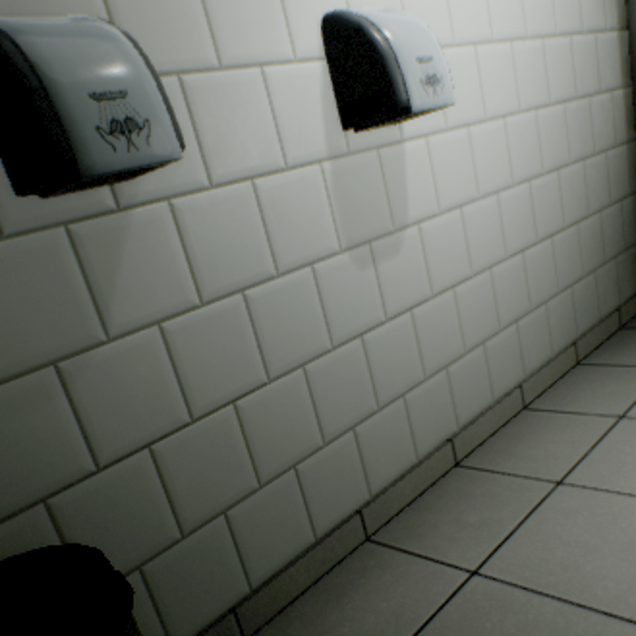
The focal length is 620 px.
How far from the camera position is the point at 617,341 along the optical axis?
9.81 feet

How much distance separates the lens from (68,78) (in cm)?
111

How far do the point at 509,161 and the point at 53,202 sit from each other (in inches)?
69.3

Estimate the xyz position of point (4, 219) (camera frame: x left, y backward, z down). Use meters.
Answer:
(0.59, -1.21, -0.18)

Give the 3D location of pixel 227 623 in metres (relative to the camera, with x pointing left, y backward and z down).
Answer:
(0.23, -1.48, 0.78)

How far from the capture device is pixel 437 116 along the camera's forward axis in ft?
7.07

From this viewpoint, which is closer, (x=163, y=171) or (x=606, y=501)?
(x=163, y=171)

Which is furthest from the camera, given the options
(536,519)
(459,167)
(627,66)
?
(627,66)

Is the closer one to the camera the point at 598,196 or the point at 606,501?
the point at 606,501

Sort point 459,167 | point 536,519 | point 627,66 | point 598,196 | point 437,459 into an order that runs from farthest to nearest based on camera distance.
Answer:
point 627,66 > point 598,196 > point 459,167 > point 437,459 > point 536,519

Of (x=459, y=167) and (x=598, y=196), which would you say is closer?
(x=459, y=167)

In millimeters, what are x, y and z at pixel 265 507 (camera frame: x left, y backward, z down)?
(140, -1601, 513)

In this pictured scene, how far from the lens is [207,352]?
1.50 meters

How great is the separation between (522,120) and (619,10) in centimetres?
109

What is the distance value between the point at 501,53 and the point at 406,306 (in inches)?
42.2

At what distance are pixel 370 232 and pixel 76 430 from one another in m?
1.04

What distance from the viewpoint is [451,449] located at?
2.15 m

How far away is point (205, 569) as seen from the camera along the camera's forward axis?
57.7 inches

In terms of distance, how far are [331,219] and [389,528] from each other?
0.95 metres

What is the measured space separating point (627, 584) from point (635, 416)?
0.95m

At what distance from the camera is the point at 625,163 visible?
10.5ft

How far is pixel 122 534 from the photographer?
1.33 metres

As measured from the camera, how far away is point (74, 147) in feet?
3.57
